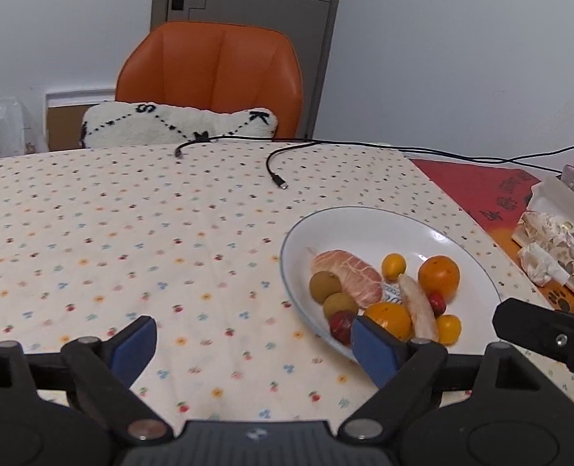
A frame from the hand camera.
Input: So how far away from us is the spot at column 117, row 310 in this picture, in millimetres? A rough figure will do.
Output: 261 millimeters
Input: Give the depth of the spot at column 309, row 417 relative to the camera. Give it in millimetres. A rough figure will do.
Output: 222 millimeters
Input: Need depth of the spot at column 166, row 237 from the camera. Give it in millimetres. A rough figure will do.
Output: 347 millimeters
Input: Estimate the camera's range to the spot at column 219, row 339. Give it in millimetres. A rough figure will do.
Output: 263 millimeters
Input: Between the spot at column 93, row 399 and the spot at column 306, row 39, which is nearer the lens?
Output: the spot at column 93, row 399
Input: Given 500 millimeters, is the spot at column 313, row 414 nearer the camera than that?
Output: yes
